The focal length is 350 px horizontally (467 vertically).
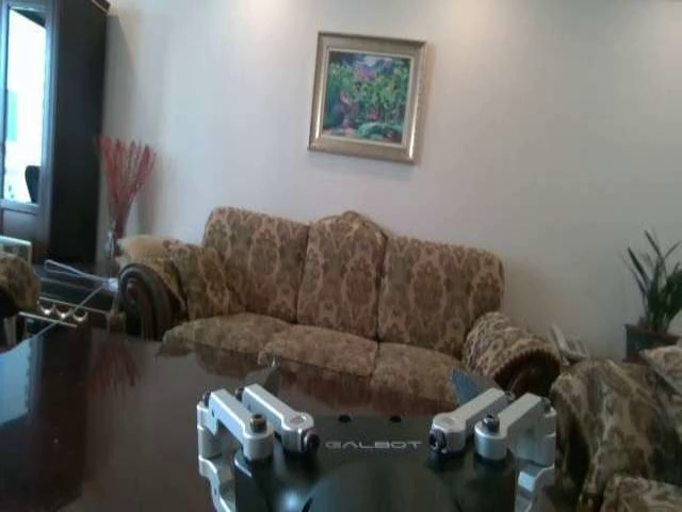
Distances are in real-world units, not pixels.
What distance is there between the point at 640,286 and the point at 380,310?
1.608 metres

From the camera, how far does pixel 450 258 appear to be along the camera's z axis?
2192 mm

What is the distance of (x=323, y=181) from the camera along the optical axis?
2.630m

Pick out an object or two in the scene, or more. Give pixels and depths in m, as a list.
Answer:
- table (107, 426): 0.831 m

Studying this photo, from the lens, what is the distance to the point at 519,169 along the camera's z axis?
2.399 meters

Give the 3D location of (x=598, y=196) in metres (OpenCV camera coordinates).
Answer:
(1.724, -0.328, 2.320)

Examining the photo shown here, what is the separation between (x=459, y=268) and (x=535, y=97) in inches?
42.55

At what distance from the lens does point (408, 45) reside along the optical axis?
8.096ft

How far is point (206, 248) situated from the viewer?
2.216 meters

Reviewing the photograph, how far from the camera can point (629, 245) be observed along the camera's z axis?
229.5cm

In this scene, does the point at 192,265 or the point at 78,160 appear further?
the point at 78,160

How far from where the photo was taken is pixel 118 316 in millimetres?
1914

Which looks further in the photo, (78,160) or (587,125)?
(78,160)

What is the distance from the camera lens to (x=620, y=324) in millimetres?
2307

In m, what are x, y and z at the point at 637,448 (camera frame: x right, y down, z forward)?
(0.982, 0.468, 1.144)

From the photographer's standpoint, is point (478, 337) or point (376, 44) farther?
point (376, 44)

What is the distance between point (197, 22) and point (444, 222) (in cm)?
225.9

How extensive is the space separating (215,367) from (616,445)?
1.425 metres
